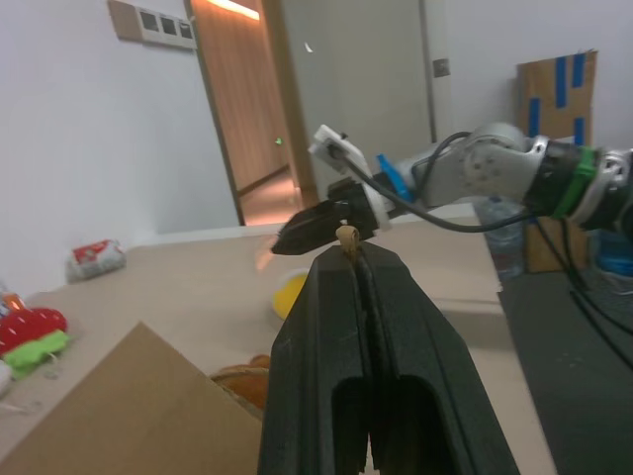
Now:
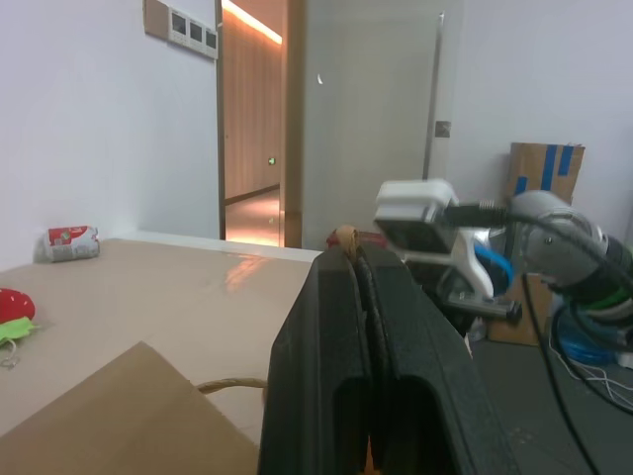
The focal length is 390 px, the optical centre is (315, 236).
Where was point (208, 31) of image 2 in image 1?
[180, 22]
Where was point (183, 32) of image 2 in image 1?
[156, 29]
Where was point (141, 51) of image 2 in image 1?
[119, 58]
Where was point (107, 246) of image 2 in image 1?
[131, 255]
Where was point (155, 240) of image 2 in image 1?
[176, 240]
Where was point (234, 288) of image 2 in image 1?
[257, 269]
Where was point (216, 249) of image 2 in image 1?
[236, 236]
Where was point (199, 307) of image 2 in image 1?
[225, 293]
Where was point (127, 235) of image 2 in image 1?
[148, 241]
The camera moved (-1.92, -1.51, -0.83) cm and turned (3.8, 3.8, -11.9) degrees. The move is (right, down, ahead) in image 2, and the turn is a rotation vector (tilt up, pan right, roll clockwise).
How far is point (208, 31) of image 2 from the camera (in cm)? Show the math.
Same point in image 1: (180, 22)
Lens distortion: small
Without the rotation = (180, 22) rotated by (-3.8, -3.8, 11.9) degrees = (200, 25)
Disparity in x = 200 - 208 = -8 px, too small to triangulate
Depth ≈ 114.6 cm
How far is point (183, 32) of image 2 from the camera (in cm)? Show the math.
Same point in image 1: (156, 29)
Lens distortion: small
Without the rotation = (156, 29) rotated by (-3.8, -3.8, 11.9) degrees = (175, 26)
Disparity in x = 175 - 183 = -8 px, too small to triangulate
Depth ≈ 104.1 cm
